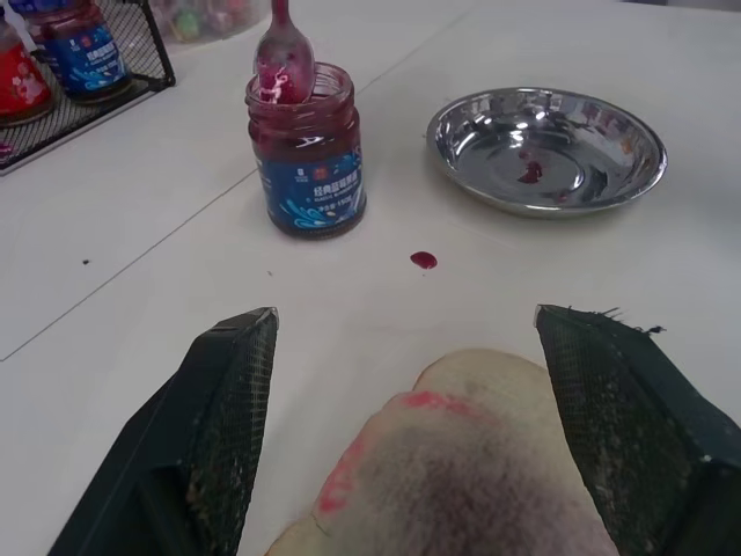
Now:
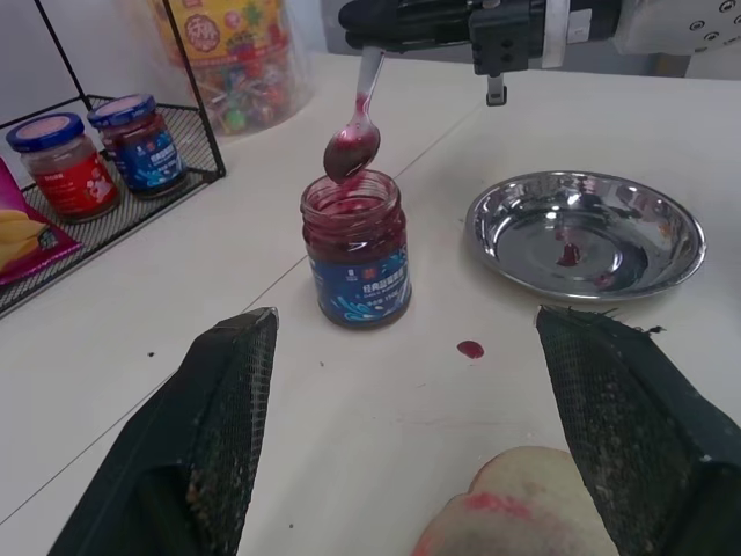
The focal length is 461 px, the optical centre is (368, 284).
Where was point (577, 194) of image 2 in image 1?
[543, 111]
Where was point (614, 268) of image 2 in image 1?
[575, 186]
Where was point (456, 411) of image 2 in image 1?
[405, 318]
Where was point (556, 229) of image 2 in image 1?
[520, 148]
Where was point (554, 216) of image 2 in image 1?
[518, 134]
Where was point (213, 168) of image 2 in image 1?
[161, 75]
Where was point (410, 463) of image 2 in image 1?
[354, 366]
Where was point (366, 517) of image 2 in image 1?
[306, 416]
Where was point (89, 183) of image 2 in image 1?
[16, 80]
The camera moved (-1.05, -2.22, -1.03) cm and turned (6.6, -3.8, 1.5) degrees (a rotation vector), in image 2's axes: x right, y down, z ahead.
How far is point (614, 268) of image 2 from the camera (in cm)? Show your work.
In image 1: (575, 186)
Lens distortion: small
Without the rotation = (575, 186) rotated by (-6.6, 3.8, -1.5) degrees = (607, 232)
Shift in y = 232 - 268 = -36 px
Pixels from centre = 232 - 284 = -52 px
Depth = (focal length * move down - pixels from centre * move ahead) / shift = (461 * (-2.22) - (-52) * (-1.03)) / (-36) = (-1023.42 - 53.56) / (-36) = -1076.98 / (-36) = 29.9 cm
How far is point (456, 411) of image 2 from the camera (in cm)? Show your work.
In image 1: (405, 318)
Lens distortion: small
Without the rotation = (405, 318) rotated by (-6.6, 3.8, -1.5) degrees = (438, 371)
Shift in y = 371 - 411 = -40 px
Pixels from centre = 371 - 284 = 87 px
Depth = (focal length * move down - pixels from centre * move ahead) / shift = (461 * (-2.22) - 87 * (-1.03)) / (-40) = (-1023.42 - (-89.61)) / (-40) = -933.81 / (-40) = 23.3 cm
